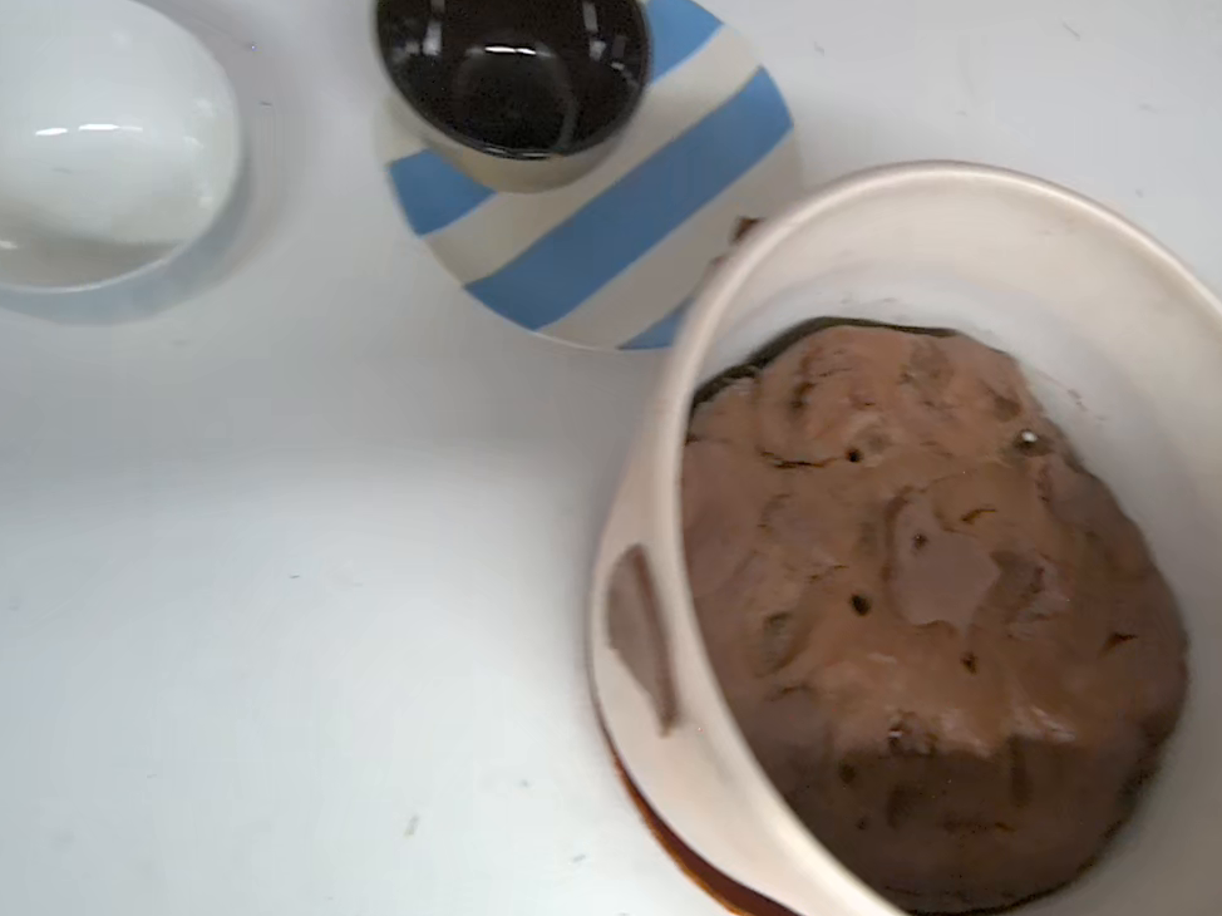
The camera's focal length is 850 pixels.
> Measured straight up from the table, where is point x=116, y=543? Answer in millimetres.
0mm.
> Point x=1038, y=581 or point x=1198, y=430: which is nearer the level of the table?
Point x=1038, y=581.
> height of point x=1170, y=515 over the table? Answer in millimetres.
126mm.
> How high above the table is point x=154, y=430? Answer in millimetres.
0mm.
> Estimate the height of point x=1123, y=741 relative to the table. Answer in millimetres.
116mm.
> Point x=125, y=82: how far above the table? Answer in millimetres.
41mm.
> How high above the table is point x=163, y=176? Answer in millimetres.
18mm.
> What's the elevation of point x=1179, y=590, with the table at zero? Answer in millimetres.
118mm.
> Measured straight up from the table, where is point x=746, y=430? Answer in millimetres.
109mm.
